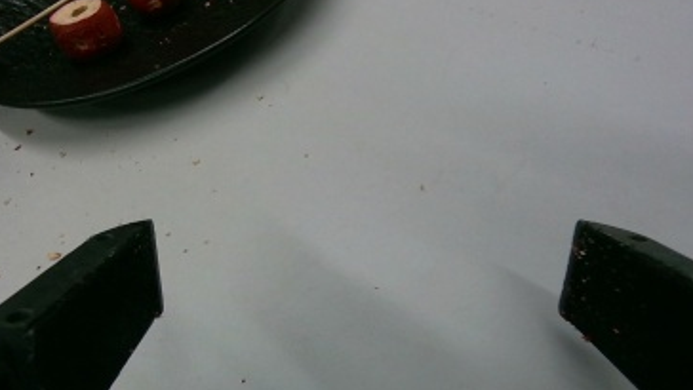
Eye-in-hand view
Measured along the camera's axes, the move that sends the thin wooden skewer at (x=6, y=37) to where the black plate at (x=23, y=75) is comes to 23 mm to the right, 26 mm down and 19 mm back.
With the camera unmoved, the horizontal direction the glossy red fruit at (x=84, y=23) must move in to be centred is right.
